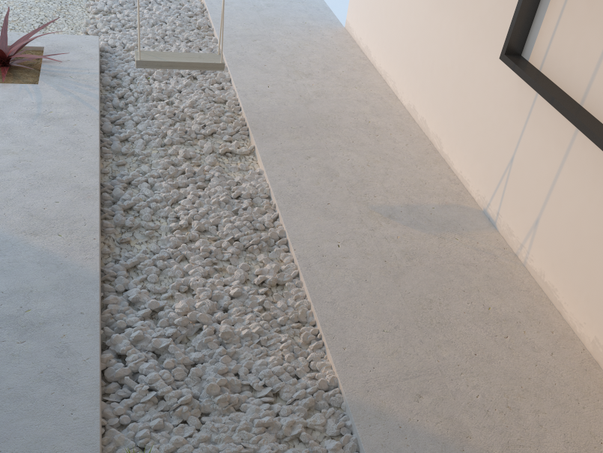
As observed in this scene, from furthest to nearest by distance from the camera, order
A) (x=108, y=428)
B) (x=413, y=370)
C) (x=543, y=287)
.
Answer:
(x=543, y=287), (x=413, y=370), (x=108, y=428)

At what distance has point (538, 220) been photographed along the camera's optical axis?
9.85 ft

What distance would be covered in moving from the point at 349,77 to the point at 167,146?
1567mm

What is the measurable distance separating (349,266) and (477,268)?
0.61 metres

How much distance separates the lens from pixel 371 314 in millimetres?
2684

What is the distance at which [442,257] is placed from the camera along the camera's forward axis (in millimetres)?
3071

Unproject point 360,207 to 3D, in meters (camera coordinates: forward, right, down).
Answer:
(3.32, 0.30, -0.09)

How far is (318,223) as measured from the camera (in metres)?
3.16

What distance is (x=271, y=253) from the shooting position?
2990mm

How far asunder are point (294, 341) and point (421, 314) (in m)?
0.55

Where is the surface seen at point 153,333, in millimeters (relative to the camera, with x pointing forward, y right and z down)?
(2440, -552, 398)

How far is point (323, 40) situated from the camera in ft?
16.9

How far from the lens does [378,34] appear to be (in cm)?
477

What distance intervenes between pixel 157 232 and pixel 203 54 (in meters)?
1.13

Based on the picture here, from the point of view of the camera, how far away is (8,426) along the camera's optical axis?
1962mm

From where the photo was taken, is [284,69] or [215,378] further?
[284,69]

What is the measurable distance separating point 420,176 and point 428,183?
0.23 ft

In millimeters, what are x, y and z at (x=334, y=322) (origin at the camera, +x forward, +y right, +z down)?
(2617, 131, 381)

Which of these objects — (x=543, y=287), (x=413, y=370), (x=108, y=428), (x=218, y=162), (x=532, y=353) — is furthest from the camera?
(x=218, y=162)

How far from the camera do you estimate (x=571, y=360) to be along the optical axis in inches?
103

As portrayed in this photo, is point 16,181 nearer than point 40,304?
No

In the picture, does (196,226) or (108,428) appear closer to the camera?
(108,428)

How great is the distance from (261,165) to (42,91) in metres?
1.32
